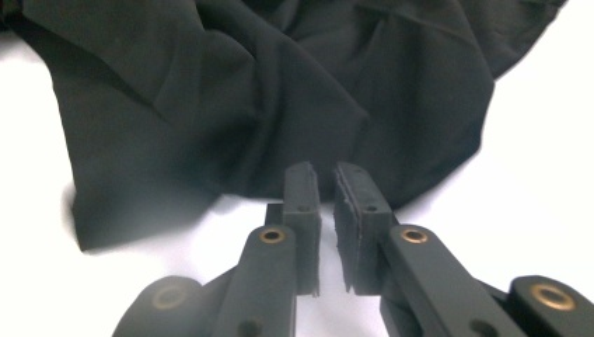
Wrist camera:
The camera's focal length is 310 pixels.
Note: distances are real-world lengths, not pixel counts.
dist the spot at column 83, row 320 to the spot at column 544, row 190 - 7.3 inches
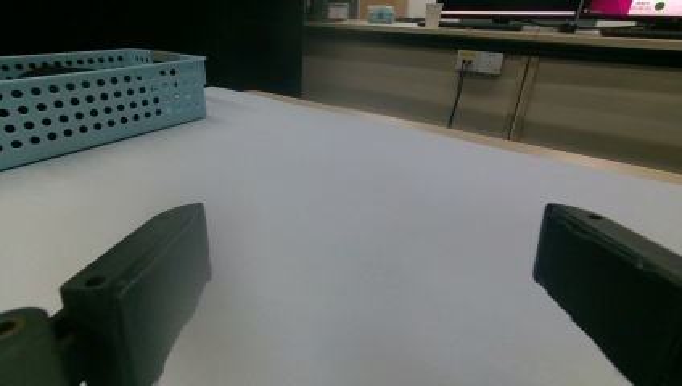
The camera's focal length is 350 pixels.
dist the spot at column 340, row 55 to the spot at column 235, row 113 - 49.9 inches
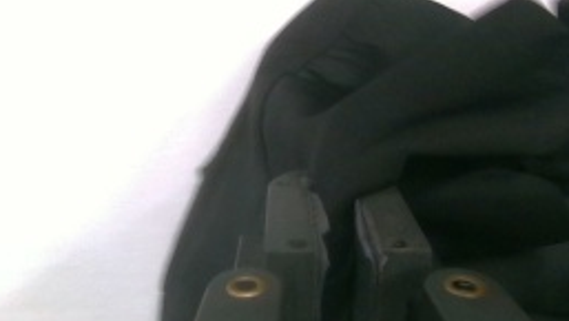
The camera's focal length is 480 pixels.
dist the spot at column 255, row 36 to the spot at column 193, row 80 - 2.1 inches
